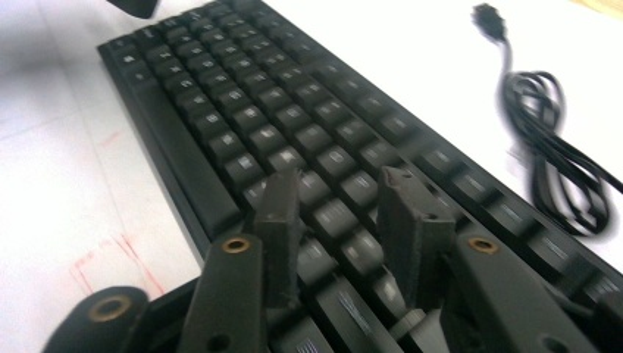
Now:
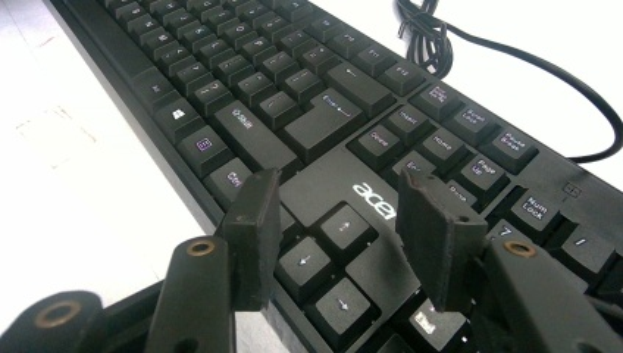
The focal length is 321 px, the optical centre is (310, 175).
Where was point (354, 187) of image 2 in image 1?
out of view
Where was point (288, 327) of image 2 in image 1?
out of view
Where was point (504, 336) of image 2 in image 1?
on the gripper
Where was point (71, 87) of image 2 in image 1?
[136, 207]
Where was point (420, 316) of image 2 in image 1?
out of view
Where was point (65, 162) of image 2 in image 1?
hidden
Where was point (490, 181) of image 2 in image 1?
out of view
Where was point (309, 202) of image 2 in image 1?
out of view
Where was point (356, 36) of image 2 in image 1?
[482, 180]
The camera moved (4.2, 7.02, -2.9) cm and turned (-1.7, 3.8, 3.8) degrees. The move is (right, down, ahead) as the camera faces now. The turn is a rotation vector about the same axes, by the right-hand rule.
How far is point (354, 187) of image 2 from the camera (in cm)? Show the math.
In image 1: out of view, so can't triangulate
Depth by eye: about 12.8 cm
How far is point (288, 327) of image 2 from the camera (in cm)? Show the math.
In image 1: out of view, so can't triangulate
Depth by eye: about 10.2 cm
